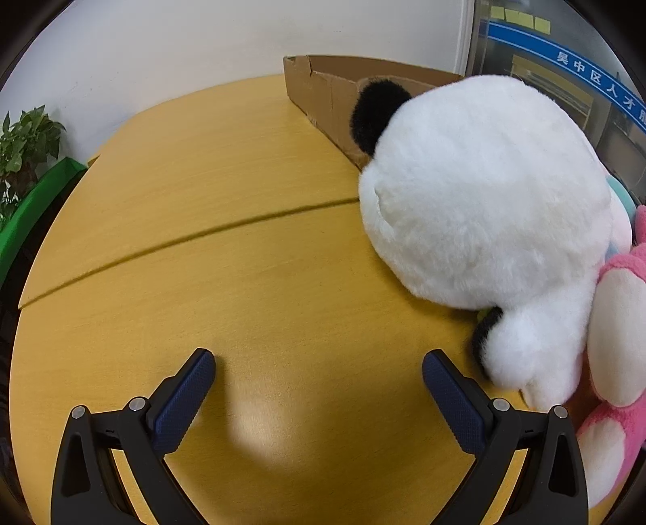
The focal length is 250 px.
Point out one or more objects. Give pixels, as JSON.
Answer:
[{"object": "cardboard box", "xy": [323, 93]}, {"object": "big white panda plush", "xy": [483, 194]}, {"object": "pink bear plush", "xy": [613, 348]}, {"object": "potted plant", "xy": [24, 141]}]

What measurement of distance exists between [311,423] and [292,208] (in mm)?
148

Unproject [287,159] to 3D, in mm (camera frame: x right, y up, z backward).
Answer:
(-33, 121, -235)

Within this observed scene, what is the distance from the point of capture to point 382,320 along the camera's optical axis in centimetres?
13.0

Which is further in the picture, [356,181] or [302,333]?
[356,181]

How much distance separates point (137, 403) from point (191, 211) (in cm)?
16.9

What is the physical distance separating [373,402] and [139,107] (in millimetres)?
1069

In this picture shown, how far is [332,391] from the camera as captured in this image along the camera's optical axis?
108 millimetres

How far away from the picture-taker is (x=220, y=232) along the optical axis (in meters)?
0.171

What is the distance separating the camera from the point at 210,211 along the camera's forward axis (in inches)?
7.34

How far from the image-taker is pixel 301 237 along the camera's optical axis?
166 mm

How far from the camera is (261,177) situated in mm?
214

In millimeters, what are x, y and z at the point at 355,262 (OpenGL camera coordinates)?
(23, 9, -154)

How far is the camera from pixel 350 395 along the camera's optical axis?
0.107 metres

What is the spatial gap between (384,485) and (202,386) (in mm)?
94

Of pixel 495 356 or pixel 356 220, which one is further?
pixel 356 220

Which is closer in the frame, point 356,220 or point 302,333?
point 302,333

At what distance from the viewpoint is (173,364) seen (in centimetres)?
11.3
